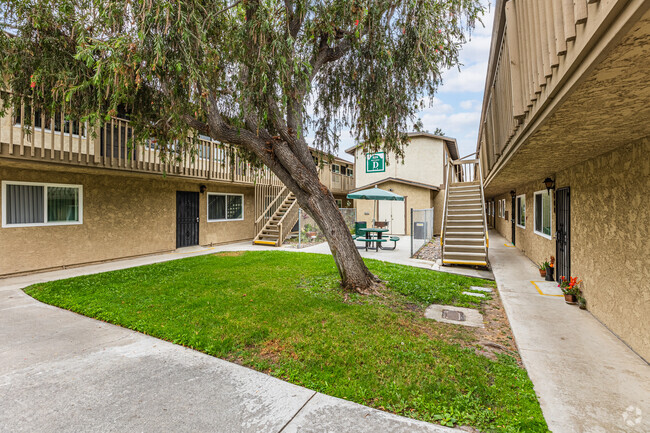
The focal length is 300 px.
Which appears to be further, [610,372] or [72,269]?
[72,269]

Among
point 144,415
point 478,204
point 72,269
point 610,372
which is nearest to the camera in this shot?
point 144,415

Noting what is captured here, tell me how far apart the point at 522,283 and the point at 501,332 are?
111 inches

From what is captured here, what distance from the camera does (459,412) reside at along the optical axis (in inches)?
95.3

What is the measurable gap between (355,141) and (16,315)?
6.68m

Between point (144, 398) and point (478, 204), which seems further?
point (478, 204)

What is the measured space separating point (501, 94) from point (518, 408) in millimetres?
4556

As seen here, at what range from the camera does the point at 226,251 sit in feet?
35.2

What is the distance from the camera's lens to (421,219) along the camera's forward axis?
13078mm

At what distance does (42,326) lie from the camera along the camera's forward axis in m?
4.15

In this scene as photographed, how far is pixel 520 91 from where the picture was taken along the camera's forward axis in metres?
3.12

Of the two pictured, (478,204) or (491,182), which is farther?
(478,204)

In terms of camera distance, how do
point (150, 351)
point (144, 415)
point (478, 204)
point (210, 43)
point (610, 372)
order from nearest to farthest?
point (144, 415) < point (610, 372) < point (150, 351) < point (210, 43) < point (478, 204)

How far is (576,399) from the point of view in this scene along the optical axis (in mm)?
2514

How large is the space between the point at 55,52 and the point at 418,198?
50.5 ft

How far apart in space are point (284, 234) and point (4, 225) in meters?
8.06

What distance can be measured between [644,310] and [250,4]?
652 centimetres

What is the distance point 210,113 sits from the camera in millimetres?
5449

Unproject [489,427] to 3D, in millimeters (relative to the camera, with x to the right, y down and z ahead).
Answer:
(1232, 1580, 2266)

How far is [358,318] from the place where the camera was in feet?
14.5

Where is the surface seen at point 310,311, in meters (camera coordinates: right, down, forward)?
(-0.22, 1.46, 4.66)

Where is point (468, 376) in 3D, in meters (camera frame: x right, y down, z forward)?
(1.39, 1.55, 2.93)

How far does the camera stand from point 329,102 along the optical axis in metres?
6.70
